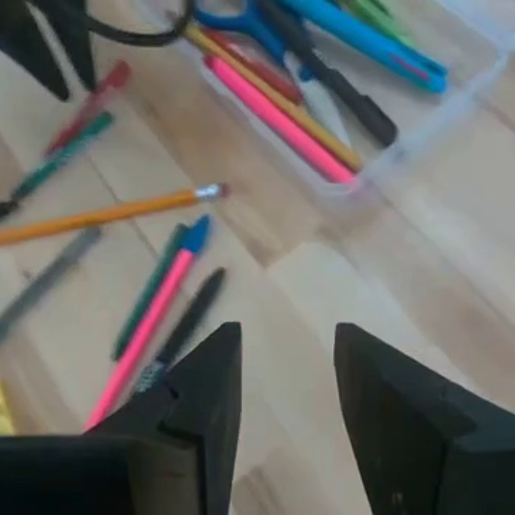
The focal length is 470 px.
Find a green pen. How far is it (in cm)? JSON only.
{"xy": [53, 163], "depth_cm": 31.7}
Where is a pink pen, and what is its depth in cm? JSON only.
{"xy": [305, 145], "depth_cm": 27.3}
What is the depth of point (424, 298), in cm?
24.4
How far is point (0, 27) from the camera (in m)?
0.271
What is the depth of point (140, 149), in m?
0.307
